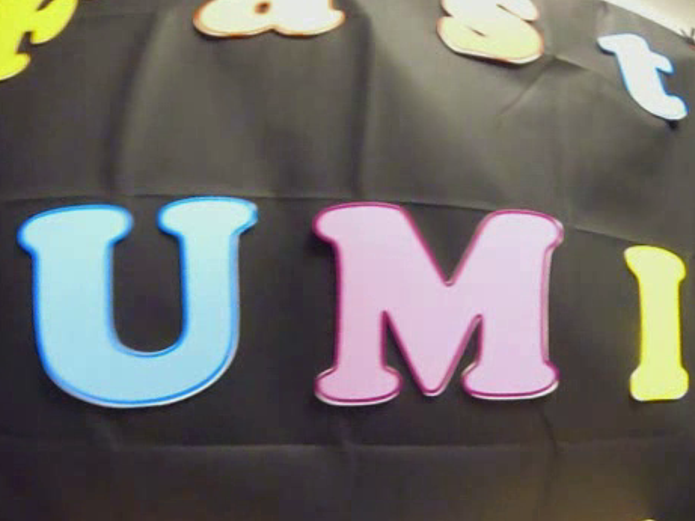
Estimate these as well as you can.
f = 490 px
Pick the nearer of point column 522, row 44 and point column 21, row 307.
point column 21, row 307

Point column 172, row 452 is how far from the camera?
0.596 meters

Looking at this photo, what's the depth of point column 205, row 214?
0.646 meters

I'd like the distance from the camera to point column 225, row 464.
0.607 meters

Give me the depth of point column 272, row 378.
0.641 meters

